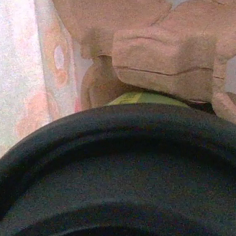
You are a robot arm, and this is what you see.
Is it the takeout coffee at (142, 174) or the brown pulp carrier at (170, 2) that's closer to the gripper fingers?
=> the takeout coffee
